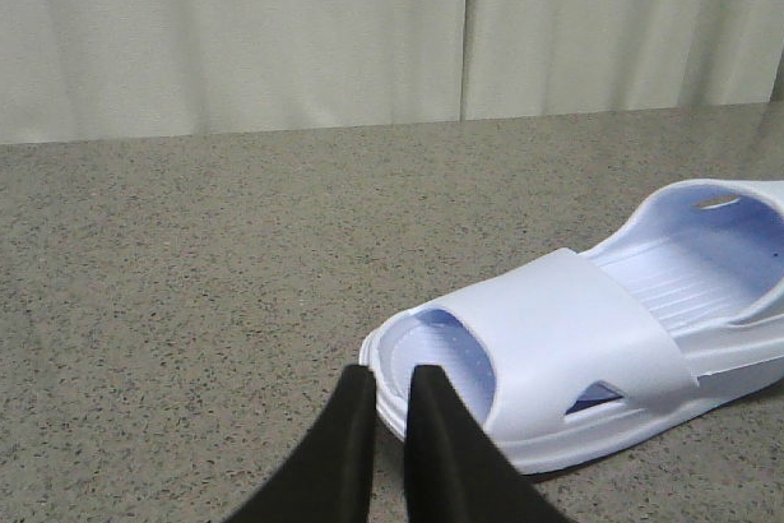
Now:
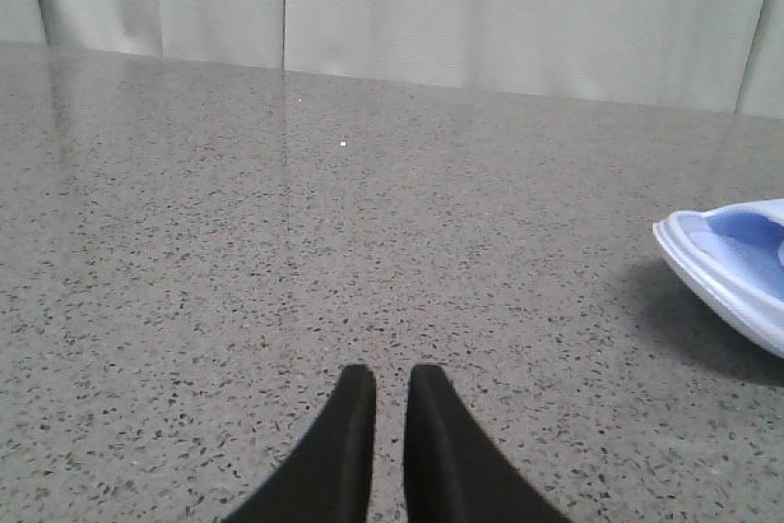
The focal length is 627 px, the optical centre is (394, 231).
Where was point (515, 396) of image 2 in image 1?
out of view
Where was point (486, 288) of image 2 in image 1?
[207, 453]
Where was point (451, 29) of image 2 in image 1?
[164, 77]
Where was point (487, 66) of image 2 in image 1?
[214, 109]
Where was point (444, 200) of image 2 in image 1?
[164, 323]
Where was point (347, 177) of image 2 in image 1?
[46, 316]
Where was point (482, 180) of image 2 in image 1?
[210, 278]
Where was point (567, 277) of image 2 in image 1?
[295, 404]
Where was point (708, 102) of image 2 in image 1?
[435, 113]
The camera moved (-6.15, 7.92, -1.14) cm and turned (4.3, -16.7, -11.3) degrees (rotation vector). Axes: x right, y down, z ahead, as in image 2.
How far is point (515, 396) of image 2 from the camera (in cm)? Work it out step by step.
Match in image 1: out of view, so can't triangulate
Estimated depth: about 22.7 cm
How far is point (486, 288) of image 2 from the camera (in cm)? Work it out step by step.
Match in image 1: (207, 453)
Lens distortion: small
Corrected for the turn = (207, 453) rotated by (-4.3, 16.7, 11.3) degrees = (349, 472)
Shift in y = 472 - 288 = 184 px
Pixels from centre = 472 - 231 = 241 px
Depth = (focal length * move down - pixels from centre * move ahead) / shift = (627 * 7.92 - 241 * (-1.14)) / 184 = (4965.84 - (-274.74)) / 184 = 5240.58 / 184 = 28.5 cm
